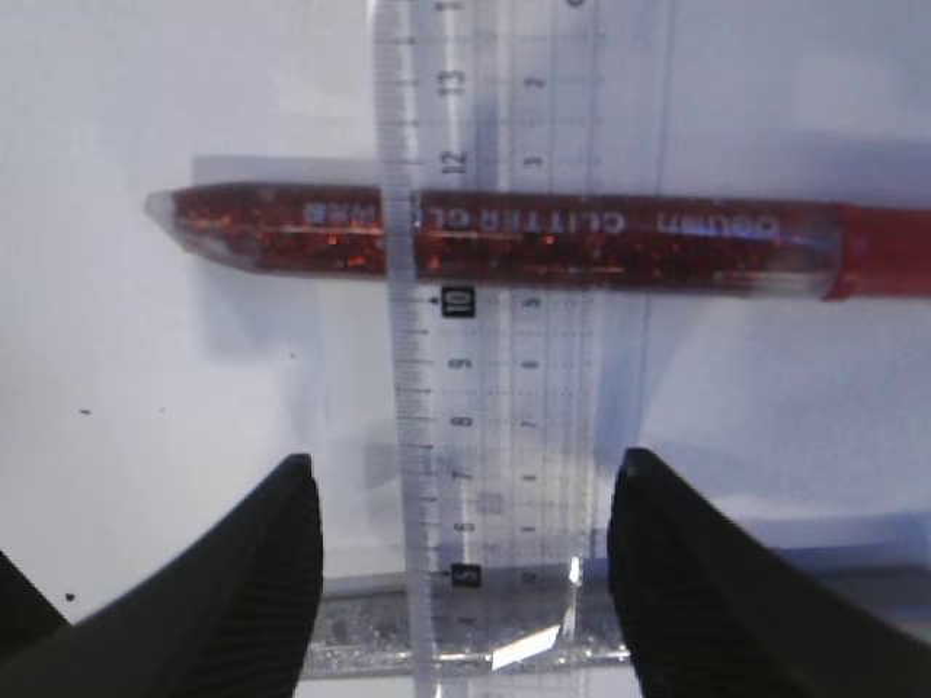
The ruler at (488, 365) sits 1.9cm from the gripper's fingertips.
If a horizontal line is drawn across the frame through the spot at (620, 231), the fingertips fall below it.
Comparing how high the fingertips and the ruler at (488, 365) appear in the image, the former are lower.
